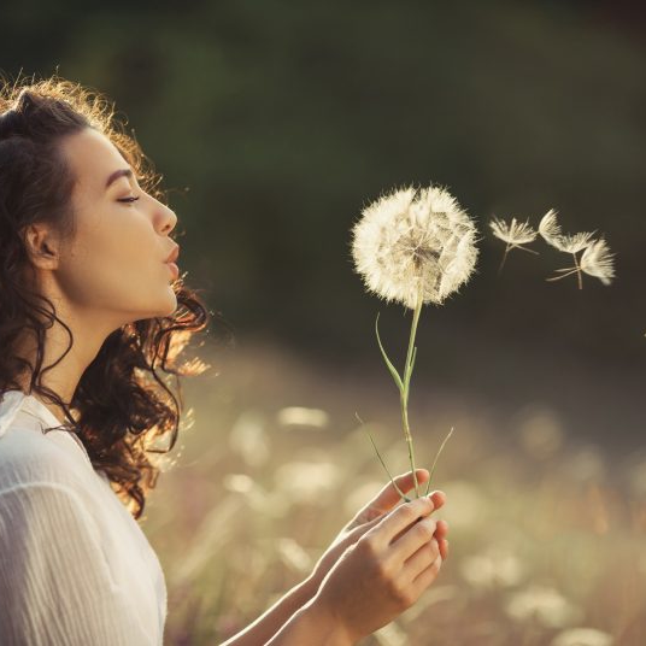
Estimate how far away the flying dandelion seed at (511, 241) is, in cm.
226.2
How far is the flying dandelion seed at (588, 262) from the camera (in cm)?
234.4
